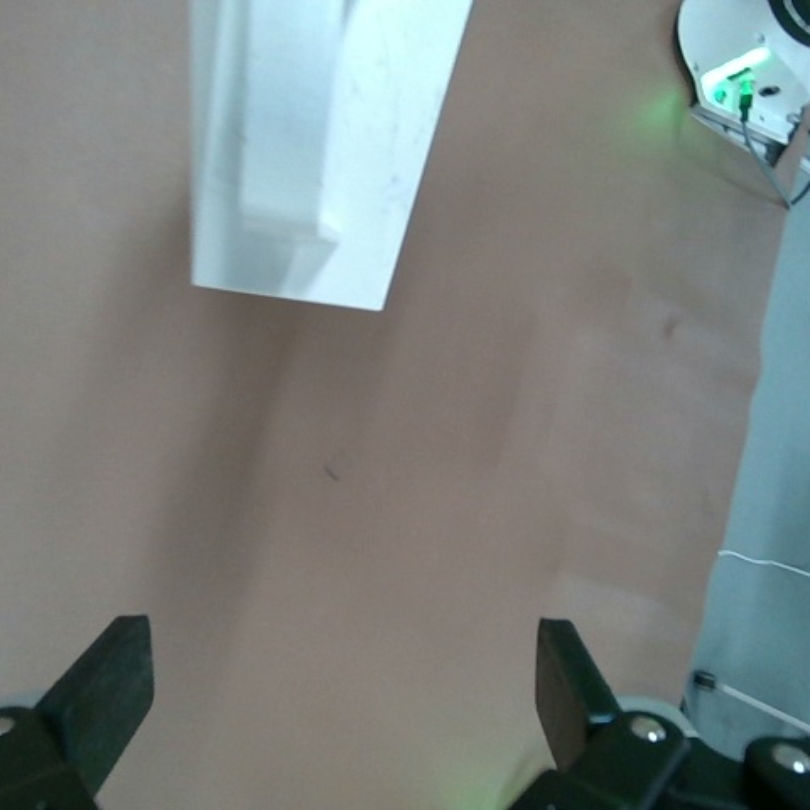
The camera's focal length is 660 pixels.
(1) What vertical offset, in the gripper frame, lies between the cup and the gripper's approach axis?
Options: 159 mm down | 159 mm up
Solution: 159 mm up
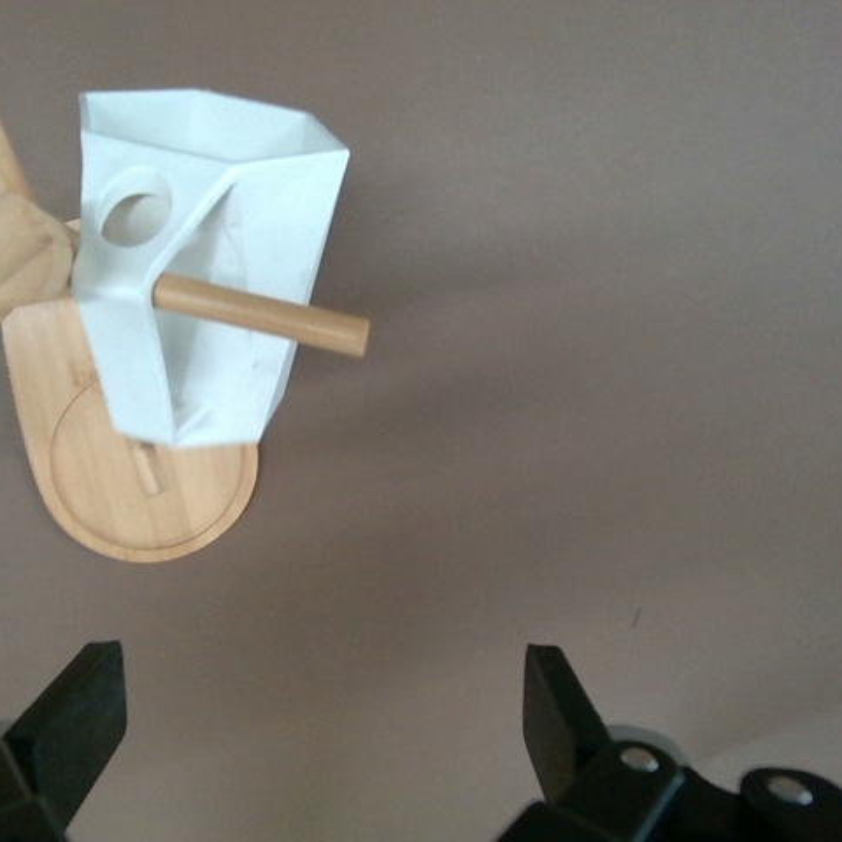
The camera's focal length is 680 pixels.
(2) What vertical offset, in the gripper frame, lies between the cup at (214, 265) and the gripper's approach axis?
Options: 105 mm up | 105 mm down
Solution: 105 mm up
